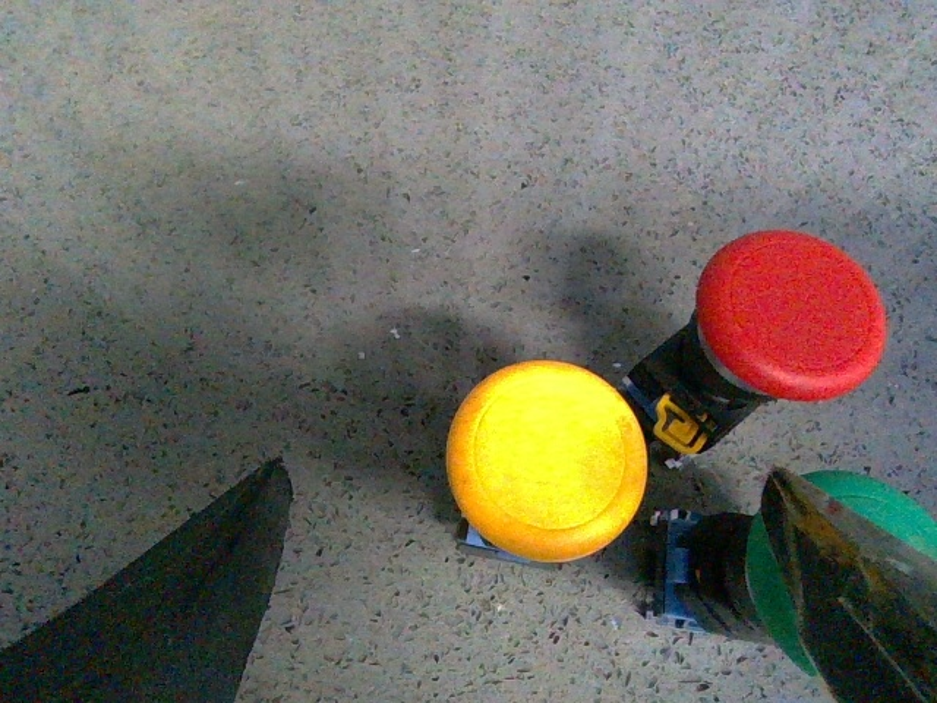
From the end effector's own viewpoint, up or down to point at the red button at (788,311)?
Pointing the TCP at the red button at (788,311) means moving it in the image up.
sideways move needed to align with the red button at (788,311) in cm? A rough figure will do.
Centering the tool tip on the red button at (788,311) calls for a sideways translation of 5 cm right.
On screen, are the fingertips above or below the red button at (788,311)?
In the photo, the fingertips are below the red button at (788,311).
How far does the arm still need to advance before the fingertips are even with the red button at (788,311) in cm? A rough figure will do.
Looking down the gripper's axis, the fingertips are behind the red button at (788,311) by 3 cm.
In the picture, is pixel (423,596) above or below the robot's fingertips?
In the picture, pixel (423,596) is below the robot's fingertips.
